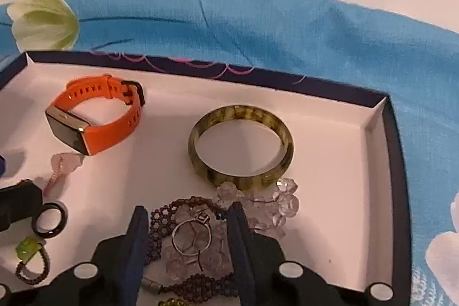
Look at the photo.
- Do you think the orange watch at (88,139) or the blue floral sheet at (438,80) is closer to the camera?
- The orange watch.
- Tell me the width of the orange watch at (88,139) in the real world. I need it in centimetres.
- 6.8 centimeters.
